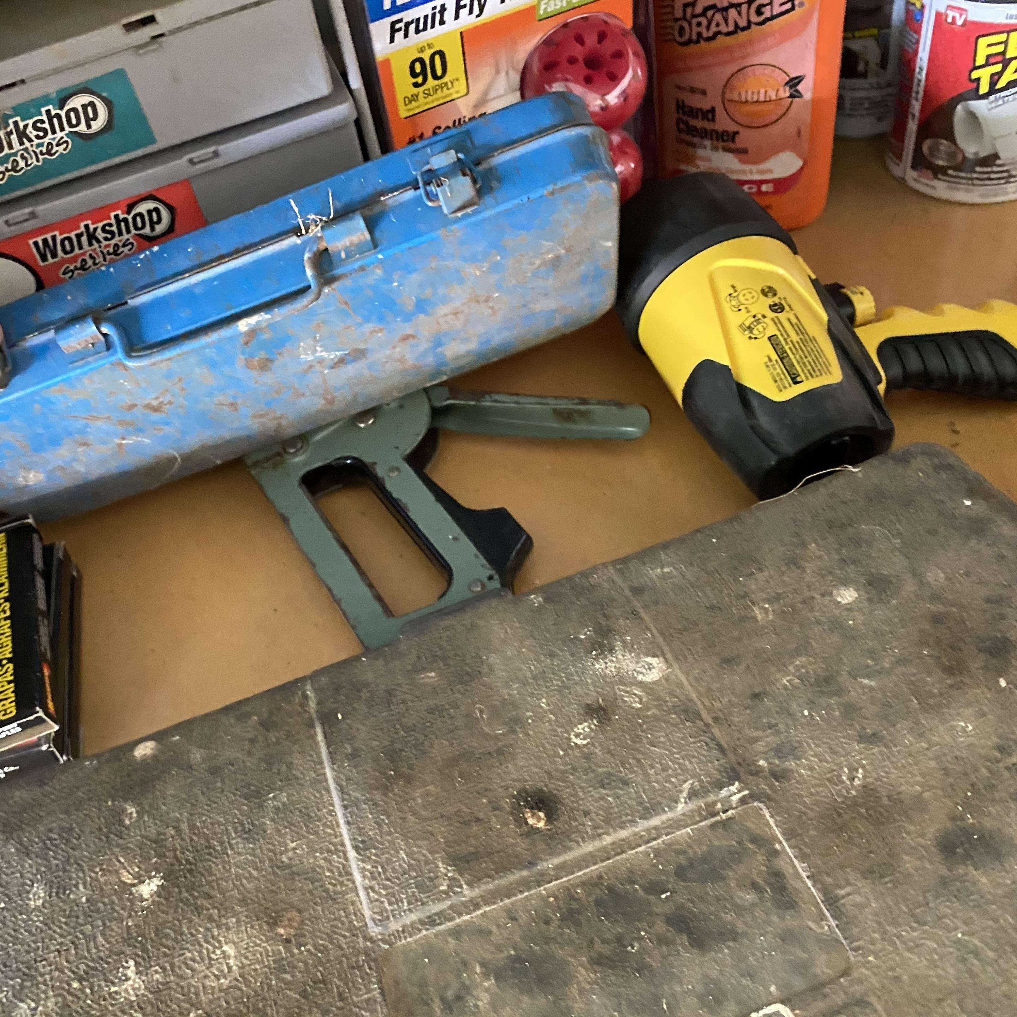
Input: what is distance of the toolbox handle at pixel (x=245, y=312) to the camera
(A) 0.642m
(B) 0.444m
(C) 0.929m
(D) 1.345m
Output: B
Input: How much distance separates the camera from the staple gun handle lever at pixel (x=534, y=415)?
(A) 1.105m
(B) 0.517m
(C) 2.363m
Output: B
